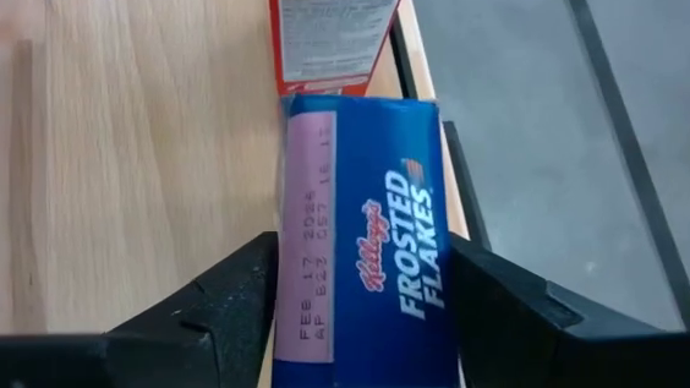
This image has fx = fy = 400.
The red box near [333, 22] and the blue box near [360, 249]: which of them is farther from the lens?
red box

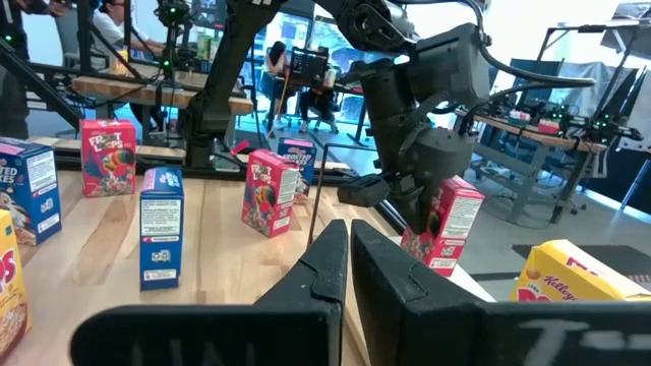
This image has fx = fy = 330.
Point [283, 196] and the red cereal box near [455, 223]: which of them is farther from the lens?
point [283, 196]

